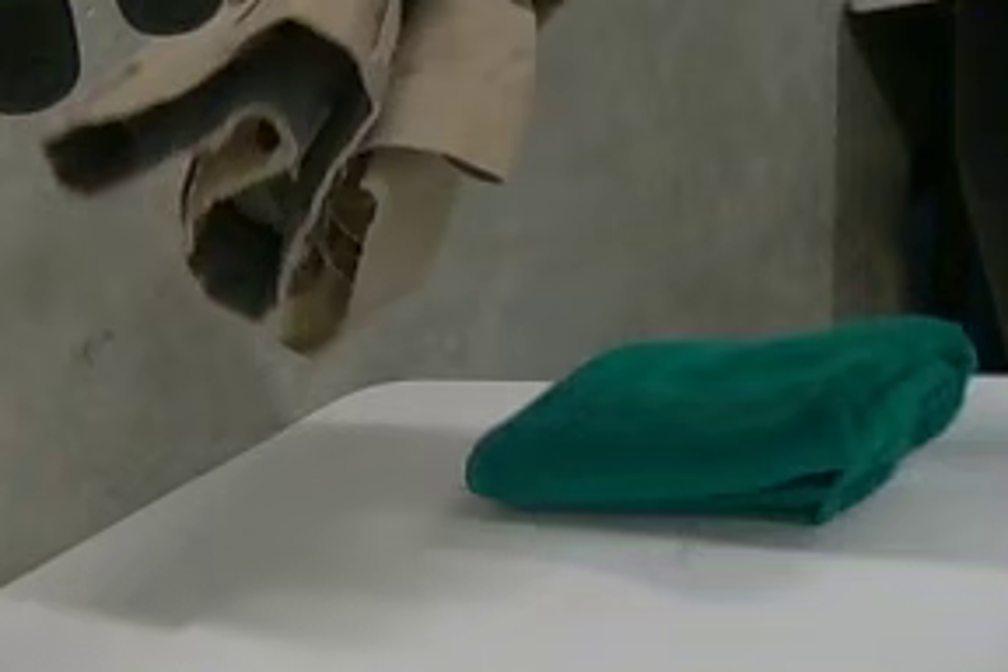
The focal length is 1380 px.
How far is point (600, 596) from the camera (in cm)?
60.5
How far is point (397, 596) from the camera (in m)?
0.65
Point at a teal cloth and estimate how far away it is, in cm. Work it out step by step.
Location: (778, 425)
Edge pixels: (472, 459), (956, 410)
Span in the image = sqrt((956 - 472)^2 + (459 - 410)^2) = 486 px
Actual span: about 23.9 cm
Depth = focal length * actual span / span in the image = 1380 * 23.9 / 486 = 67.9 cm
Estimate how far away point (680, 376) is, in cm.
70.7
